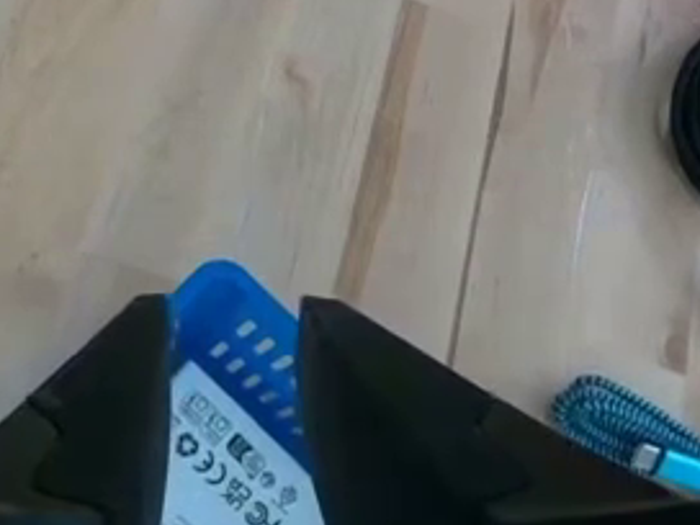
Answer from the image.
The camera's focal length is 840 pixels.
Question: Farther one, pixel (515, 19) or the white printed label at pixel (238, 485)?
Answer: Pixel (515, 19) is further.

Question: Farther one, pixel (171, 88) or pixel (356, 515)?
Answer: Pixel (171, 88) is further.

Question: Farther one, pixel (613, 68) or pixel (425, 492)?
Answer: Pixel (613, 68) is further.

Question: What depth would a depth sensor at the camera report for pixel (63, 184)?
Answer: 27 centimeters, roughly.

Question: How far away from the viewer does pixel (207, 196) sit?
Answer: The camera is 28 centimeters from pixel (207, 196).

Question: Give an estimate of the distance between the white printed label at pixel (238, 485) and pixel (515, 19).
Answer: Roughly 21 centimeters in a straight line.

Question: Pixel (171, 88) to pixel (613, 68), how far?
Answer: Roughly 18 centimeters.

